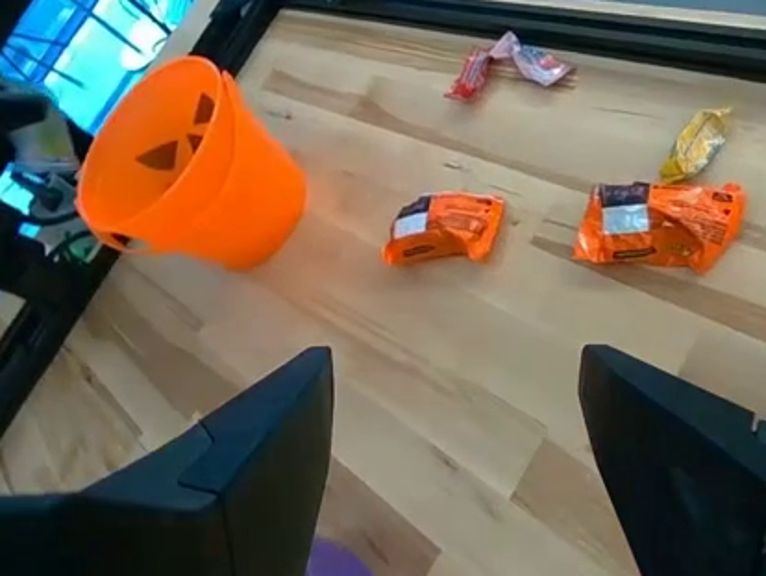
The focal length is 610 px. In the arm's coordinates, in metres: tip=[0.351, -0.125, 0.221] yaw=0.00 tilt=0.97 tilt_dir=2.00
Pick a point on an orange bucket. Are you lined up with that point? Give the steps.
Orange bucket: at (191, 182)
Where the gripper would land if it went straight down: (687, 507)
Gap right in the image: about -0.247 m
Gap up in the image: about 0.202 m
Image right, in the arm's axes = (cos(yaw), sin(yaw)) = (cos(0.00), sin(0.00)) = (1.000, 0.000)
Image up, in the arm's axes = (-sin(yaw), cos(yaw)) = (0.000, 1.000)
Move = gap right * image right + gap up * image up = -0.247 * (1.000, 0.000) + 0.202 * (0.000, 1.000) = (-0.247, 0.202) m
Target = tip + move = (0.351, -0.125) + (-0.247, 0.202) = (0.104, 0.077) m
Distance to move = sqrt((-0.247)^2 + 0.202^2) = 0.319 m
Lined up (within 0.02 m)? 0.319 >= 0.02, so no
